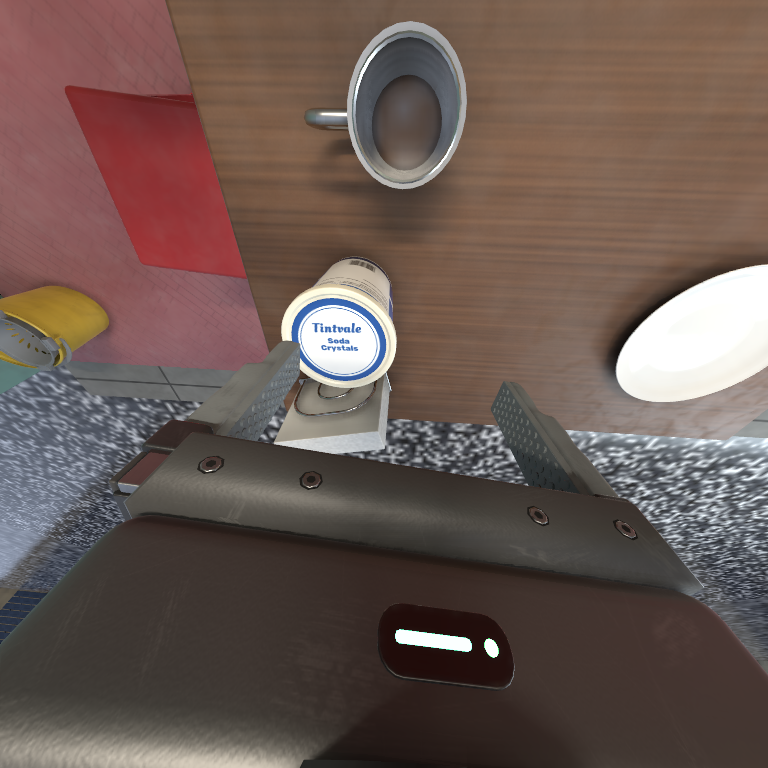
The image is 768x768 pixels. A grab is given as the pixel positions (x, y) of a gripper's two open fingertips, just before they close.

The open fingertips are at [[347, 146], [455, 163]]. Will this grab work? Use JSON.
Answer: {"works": true}

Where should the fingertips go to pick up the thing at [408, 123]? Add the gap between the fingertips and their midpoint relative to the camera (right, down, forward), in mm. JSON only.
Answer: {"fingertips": [[351, 147], [464, 132]], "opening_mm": 90, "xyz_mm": [18, -196, 220]}

